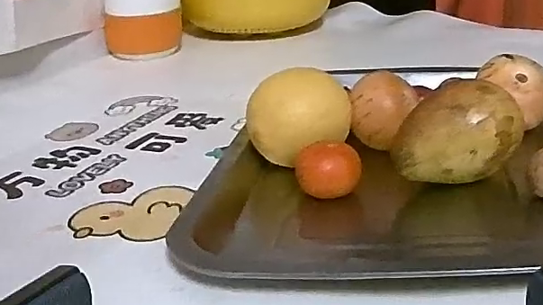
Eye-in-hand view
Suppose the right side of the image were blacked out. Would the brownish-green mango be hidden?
yes

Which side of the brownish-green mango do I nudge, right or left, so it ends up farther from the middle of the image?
left

